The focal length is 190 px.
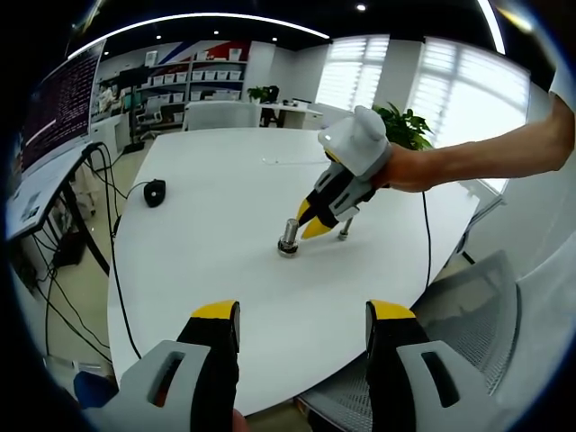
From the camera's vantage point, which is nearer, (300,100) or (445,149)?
(445,149)

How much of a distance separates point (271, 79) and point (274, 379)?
5.642 m

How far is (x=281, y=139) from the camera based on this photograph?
94.2 cm

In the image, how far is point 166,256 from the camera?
263 millimetres

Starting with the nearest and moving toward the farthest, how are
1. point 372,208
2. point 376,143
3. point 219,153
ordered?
1. point 376,143
2. point 372,208
3. point 219,153

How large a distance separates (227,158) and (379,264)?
0.581 metres

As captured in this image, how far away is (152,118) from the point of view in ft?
9.096

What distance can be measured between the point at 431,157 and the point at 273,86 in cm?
374.6

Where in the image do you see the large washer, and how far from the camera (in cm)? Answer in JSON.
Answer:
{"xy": [289, 250], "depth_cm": 32.4}

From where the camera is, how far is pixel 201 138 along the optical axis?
2.587 ft

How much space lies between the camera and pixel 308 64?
3.657m

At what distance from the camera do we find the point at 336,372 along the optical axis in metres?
0.183

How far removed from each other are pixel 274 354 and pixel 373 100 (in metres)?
3.559

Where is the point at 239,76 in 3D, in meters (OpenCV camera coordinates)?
(-1.329, -3.368, 3.337)

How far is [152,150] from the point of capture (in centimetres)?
60.7

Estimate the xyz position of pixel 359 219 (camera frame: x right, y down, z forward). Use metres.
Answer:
(0.159, -0.004, 0.467)

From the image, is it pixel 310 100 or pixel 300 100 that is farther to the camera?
pixel 310 100

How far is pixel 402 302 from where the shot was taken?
0.282 metres
